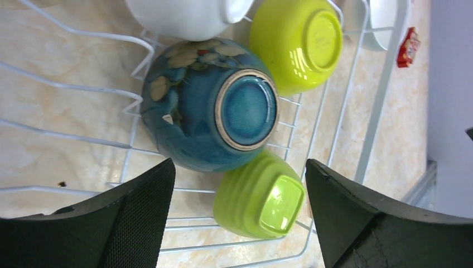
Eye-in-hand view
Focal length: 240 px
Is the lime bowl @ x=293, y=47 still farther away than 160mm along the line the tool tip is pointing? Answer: No
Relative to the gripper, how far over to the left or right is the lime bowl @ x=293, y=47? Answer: 0.048m to the right
